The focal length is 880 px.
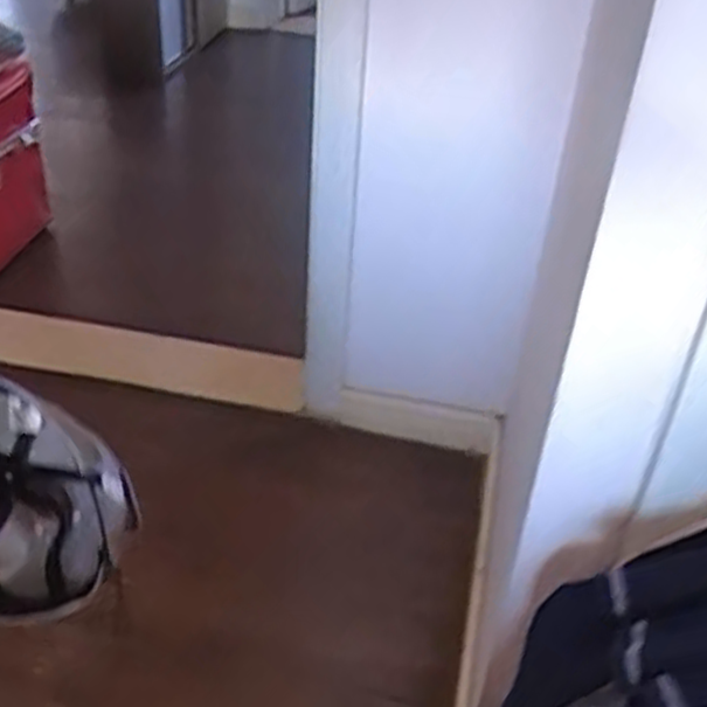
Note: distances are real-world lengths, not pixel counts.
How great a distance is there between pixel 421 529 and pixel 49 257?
3.503 feet

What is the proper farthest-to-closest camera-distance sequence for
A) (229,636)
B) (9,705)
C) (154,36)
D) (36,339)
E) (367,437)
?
(154,36), (36,339), (367,437), (229,636), (9,705)

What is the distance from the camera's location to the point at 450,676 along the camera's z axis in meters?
1.080

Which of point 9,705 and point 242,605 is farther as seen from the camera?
point 242,605

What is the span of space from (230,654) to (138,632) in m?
0.120

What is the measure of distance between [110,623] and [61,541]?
0.488m

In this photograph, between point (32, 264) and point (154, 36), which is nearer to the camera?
point (32, 264)

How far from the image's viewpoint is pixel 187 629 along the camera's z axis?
1113 mm

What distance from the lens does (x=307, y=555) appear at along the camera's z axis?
49.60 inches

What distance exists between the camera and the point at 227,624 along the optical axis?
1.136 metres

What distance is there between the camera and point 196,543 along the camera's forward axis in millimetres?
1241

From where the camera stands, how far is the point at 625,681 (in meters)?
0.549

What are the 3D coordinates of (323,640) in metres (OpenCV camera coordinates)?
(-0.040, 0.379, 1.149)

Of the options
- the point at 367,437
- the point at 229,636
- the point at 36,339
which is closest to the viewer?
the point at 229,636

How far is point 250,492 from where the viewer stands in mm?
1378

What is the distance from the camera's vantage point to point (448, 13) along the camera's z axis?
1.057 meters

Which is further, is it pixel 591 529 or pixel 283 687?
pixel 283 687

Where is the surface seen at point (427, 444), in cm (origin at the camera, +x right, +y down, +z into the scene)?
(11.8, 14.7, 141.7)

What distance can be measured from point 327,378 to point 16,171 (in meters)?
0.870

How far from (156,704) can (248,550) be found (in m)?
0.276

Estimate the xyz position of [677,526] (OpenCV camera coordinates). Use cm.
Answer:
(24.4, 13.1, 67.0)

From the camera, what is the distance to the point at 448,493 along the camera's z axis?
1366 millimetres

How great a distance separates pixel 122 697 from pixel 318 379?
589mm
